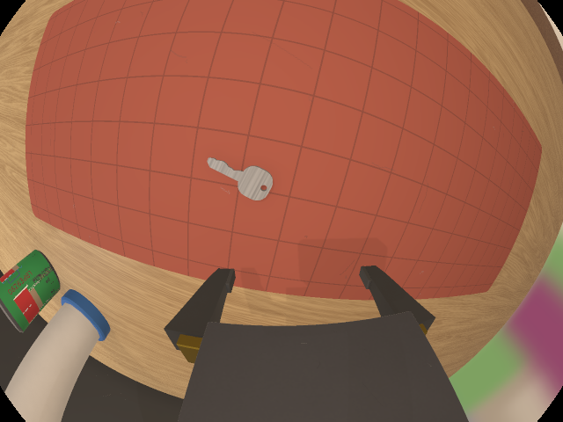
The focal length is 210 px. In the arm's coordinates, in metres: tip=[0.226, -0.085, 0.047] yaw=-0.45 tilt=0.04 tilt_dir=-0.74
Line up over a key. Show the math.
Key: pixel (245, 178)
Going straight down, the gripper lands at: (294, 247)
Gap right in the image ≈ -0.031 m
Gap up in the image ≈ 0.051 m
Image right, in the arm's axes = (cos(yaw), sin(yaw)) = (cos(-0.45), sin(-0.45)) = (0.900, -0.435)
Image up, in the arm's axes = (-sin(yaw), cos(yaw)) = (0.435, 0.900)
Move = gap right * image right + gap up * image up = -0.031 * (0.900, -0.435) + 0.051 * (0.435, 0.900) = (-0.006, 0.059) m
New position = tip + move = (0.226, -0.085) + (-0.006, 0.059) = (0.220, -0.026) m
Distance to move = sqrt((-0.006)^2 + 0.059^2) = 0.059 m
Lined up before moving (within 0.02 m)? 0.059 >= 0.02, so no
